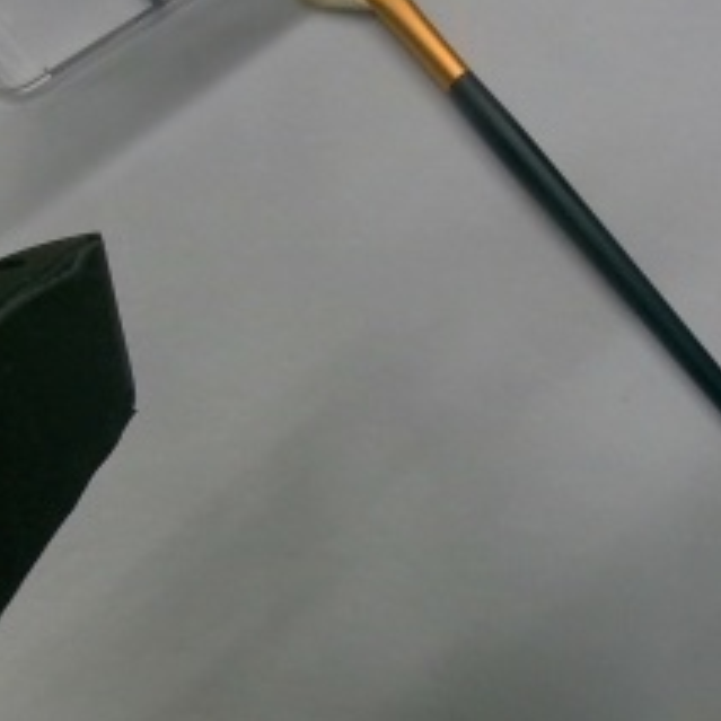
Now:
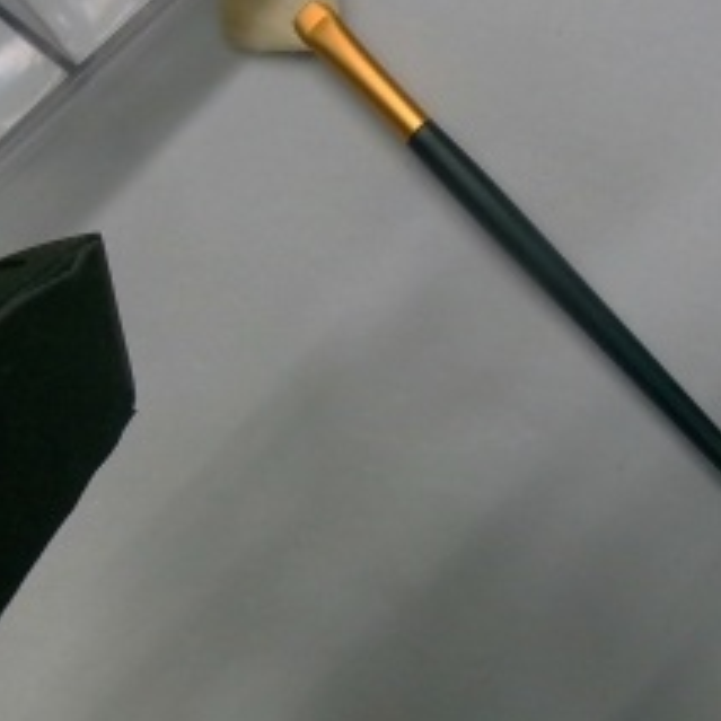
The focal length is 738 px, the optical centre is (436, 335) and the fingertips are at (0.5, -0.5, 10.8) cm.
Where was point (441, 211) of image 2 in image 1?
[471, 154]
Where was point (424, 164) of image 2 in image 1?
[460, 110]
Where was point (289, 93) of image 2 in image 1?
[346, 43]
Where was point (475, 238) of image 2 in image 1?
[501, 179]
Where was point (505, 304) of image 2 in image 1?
[525, 239]
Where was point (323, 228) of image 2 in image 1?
[363, 158]
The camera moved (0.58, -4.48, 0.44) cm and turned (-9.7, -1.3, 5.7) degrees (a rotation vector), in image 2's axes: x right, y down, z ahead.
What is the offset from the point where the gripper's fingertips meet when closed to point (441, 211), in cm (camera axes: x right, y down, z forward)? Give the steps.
Same point in image 1: (471, 154)
Lens distortion: small
Without the rotation = (471, 154) rotated by (9.7, 1.3, -5.7) degrees = (465, 11)
Disparity in y = 11 - 211 = -200 px
Pixels from centre = 11 - 335 = -324 px
Depth = (focal length · move down - pixels from centre · move ahead) / disparity = (738 · (-4.48) - (-324) · 0.44) / (-200) = (-3306.24 - (-142.56)) / (-200) = -3163.68 / (-200) = 15.8 cm
Right of the camera = (x - centre x) · depth / focal length = (441 - 436) · 15.8 / 738 = 0.1 cm
Down from the camera = (y - centre y) · depth / focal length = (211 - 335) · 15.8 / 738 = -2.7 cm
From the fingertips = (right, down, depth) - fingertips = (0.1, -2.7, 15.8) - (0.5, -0.5, 10.8) = (-0.4, -2.2, 5.0) cm
Is that point where the fingertips would close? no
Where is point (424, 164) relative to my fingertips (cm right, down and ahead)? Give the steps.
Same point in image 1: (460, 110)
Lens distortion: small
Without the rotation = (460, 110) rotated by (9.7, 1.3, -5.7) degrees = (448, -38)
Disparity in y = -38 - 164 = -202 px
Pixels from centre = -38 - 335 = -373 px
Depth = (focal length · move down - pixels from centre · move ahead) / disparity = (738 · (-4.48) - (-373) · 0.44) / (-202) = (-3306.24 - (-164.12)) / (-202) = -3142.12 / (-202) = 15.6 cm
Right of the camera = (x - centre x) · depth / focal length = (424 - 436) · 15.6 / 738 = -0.3 cm
Down from the camera = (y - centre y) · depth / focal length = (164 - 335) · 15.6 / 738 = -3.6 cm
From the fingertips = (right, down, depth) - fingertips = (-0.3, -3.6, 15.6) - (0.5, -0.5, 10.8) = (-0.8, -3.1, 4.8) cm
Is that point where the fingertips would close? no
